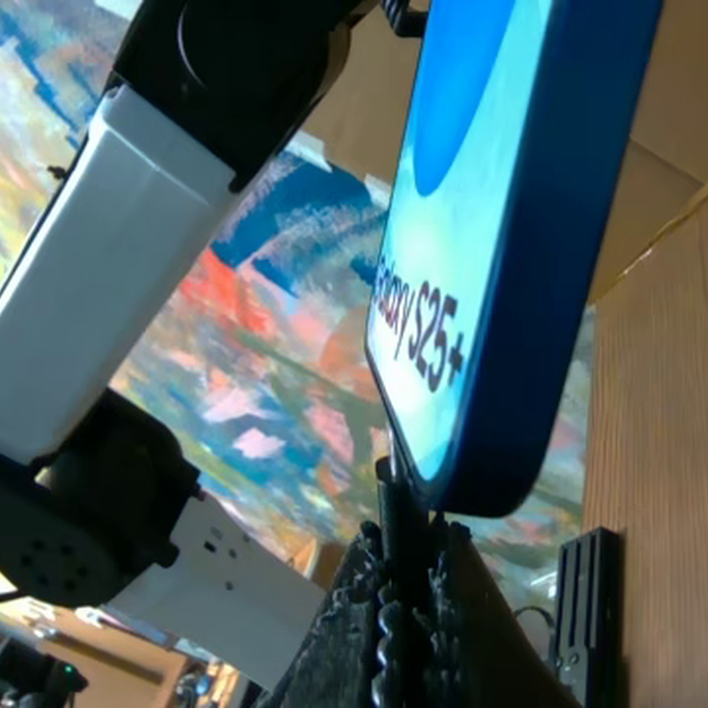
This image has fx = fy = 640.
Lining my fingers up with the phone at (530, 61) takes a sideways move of 0.011 metres right.
